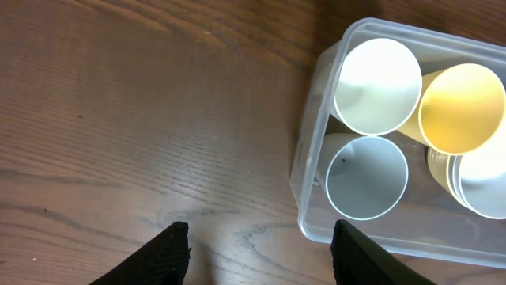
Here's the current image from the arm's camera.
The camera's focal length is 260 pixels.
<question>What's the approach distance from the fingertips to the container at column 429, row 228?</question>
<answer>188mm</answer>
<question>Determine the left-right offset of the container at column 429, row 228 from the fingertips.</question>
<answer>237mm to the right</answer>
